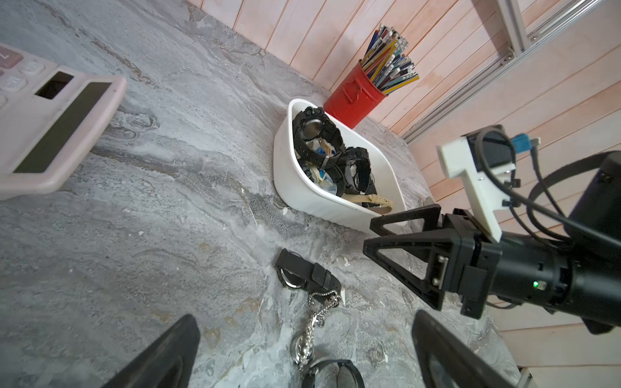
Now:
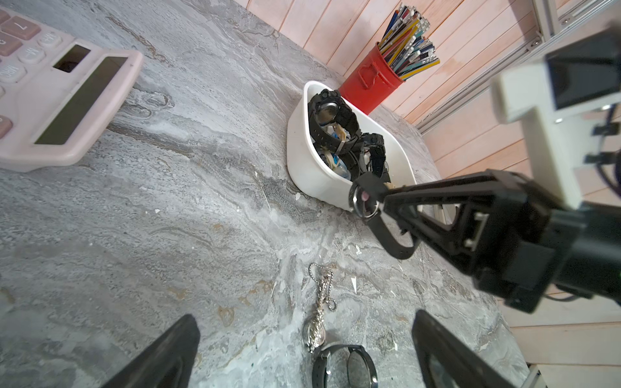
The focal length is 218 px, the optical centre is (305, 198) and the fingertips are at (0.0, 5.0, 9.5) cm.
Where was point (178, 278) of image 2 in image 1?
[161, 301]
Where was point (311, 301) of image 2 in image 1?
[299, 316]
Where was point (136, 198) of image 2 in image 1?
[118, 221]
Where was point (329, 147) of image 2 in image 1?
[314, 162]
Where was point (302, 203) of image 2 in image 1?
[289, 218]
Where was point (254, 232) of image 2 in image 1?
[240, 250]
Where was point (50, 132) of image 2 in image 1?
[30, 159]
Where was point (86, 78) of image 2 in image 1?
[69, 105]
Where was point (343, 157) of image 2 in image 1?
[328, 171]
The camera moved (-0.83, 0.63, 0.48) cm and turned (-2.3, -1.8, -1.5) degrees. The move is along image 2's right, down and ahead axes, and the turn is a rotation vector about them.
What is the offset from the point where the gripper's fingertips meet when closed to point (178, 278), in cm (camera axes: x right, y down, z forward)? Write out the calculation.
In image 1: (161, 301)
Lens distortion: small
Corrected for the turn = (161, 301) rotated by (2.3, 1.8, 1.5) degrees = (171, 285)
Shift in x = 171 - 178 = -7 px, too small to triangulate
Depth by eye ≈ 17.3 cm
Right of the camera ≈ -10.1 cm
Down from the camera ≈ 6.0 cm
From the fingertips = (right, down, depth) - fingertips = (-10.1, 6.0, 17.3) - (0.0, 5.0, 9.5) = (-10.1, 1.0, 7.8) cm
Between the fingers? no
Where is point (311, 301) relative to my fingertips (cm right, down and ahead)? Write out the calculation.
In image 1: (299, 316)
Lens distortion: small
Corrected for the turn = (299, 316) rotated by (2.3, 1.8, 1.5) degrees = (303, 305)
Shift in x = 303 - 311 = -8 px, too small to triangulate
Depth by eye ≈ 23.6 cm
Right of the camera ≈ 0.7 cm
Down from the camera ≈ 10.4 cm
From the fingertips = (right, down, depth) - fingertips = (0.7, 10.4, 23.6) - (0.0, 5.0, 9.5) = (0.7, 5.4, 14.1) cm
Between the fingers? no
